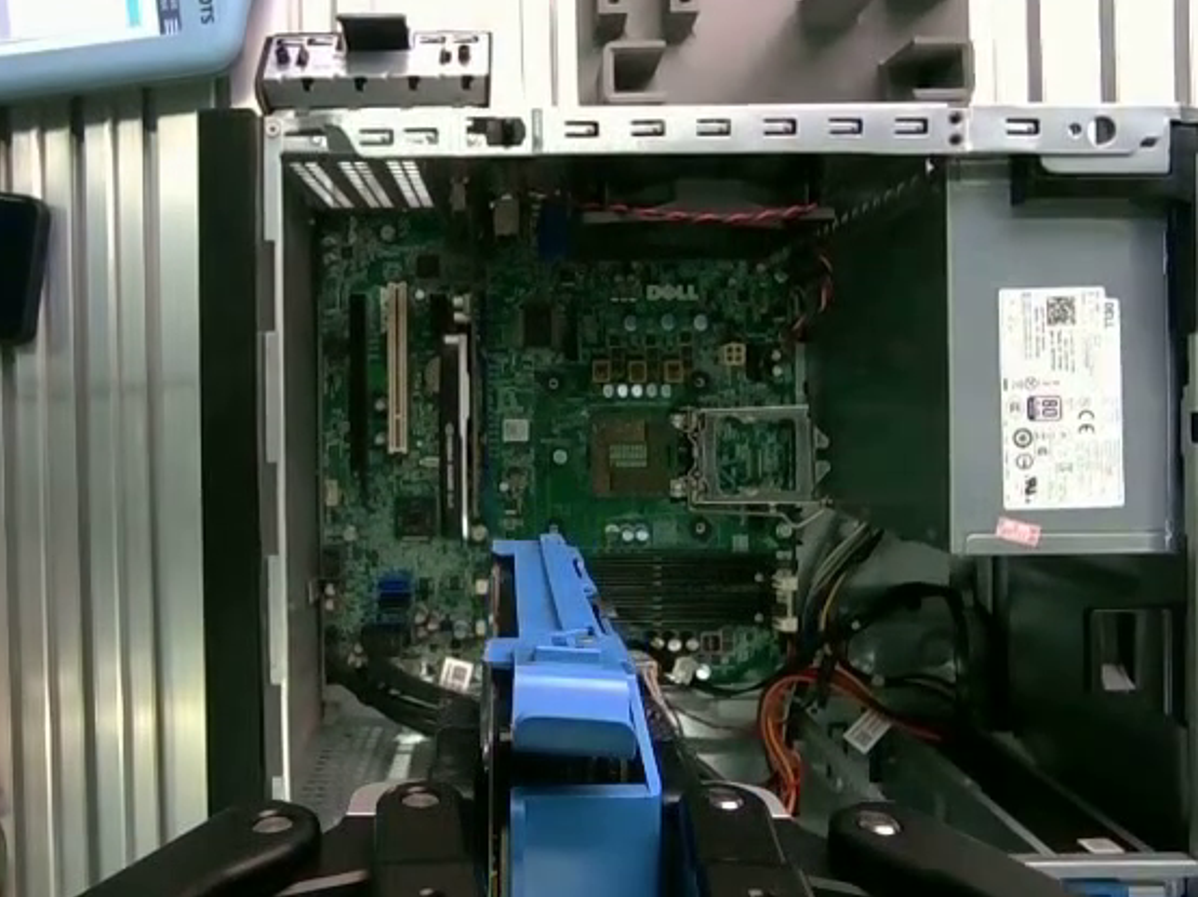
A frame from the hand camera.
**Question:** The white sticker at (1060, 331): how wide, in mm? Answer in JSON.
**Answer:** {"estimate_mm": 42}

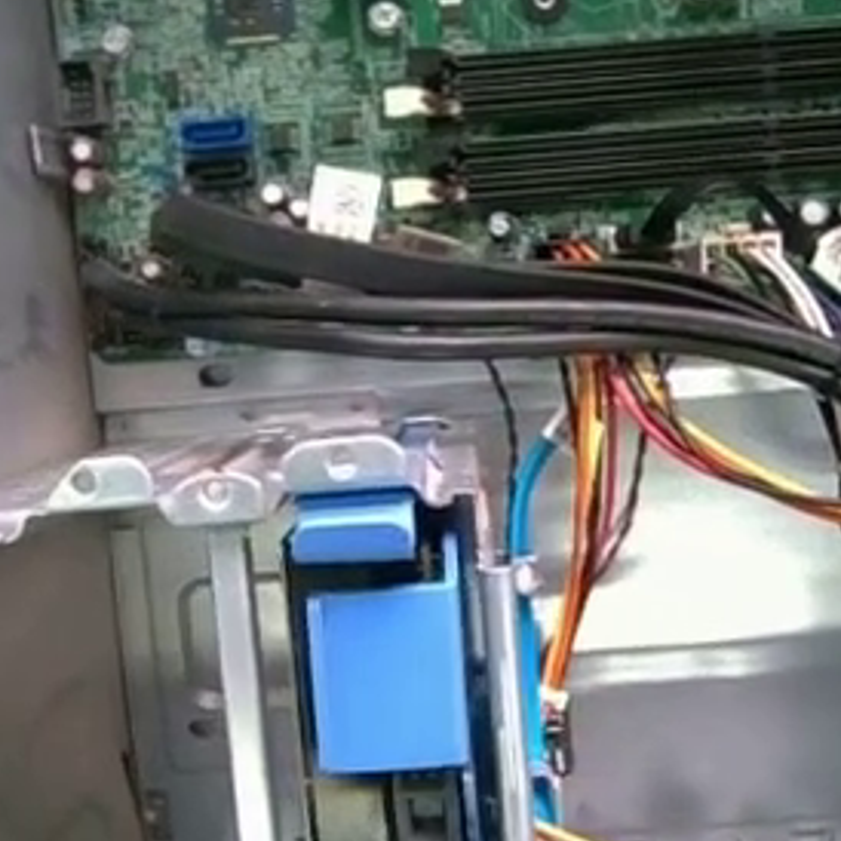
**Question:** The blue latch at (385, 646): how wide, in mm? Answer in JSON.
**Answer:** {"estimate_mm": 22}

